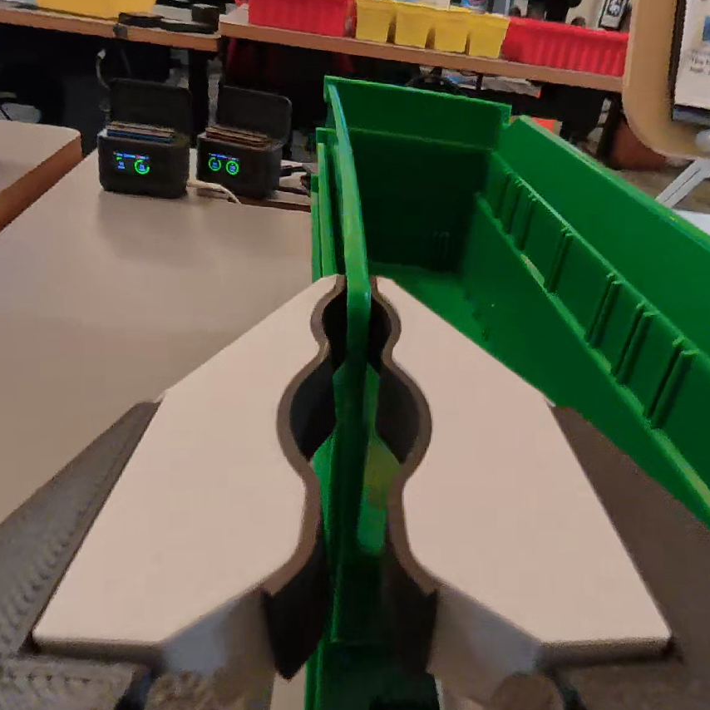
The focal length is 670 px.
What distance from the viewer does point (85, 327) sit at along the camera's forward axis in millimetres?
401

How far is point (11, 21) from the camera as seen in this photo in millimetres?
1605

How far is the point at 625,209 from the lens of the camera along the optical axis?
8.82 inches

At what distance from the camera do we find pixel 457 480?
82 mm

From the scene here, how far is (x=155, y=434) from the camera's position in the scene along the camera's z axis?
90 mm

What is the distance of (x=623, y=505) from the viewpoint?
0.079 meters

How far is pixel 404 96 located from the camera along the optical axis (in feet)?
1.177

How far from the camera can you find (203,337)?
16.10 inches

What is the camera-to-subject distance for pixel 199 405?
9.5 centimetres
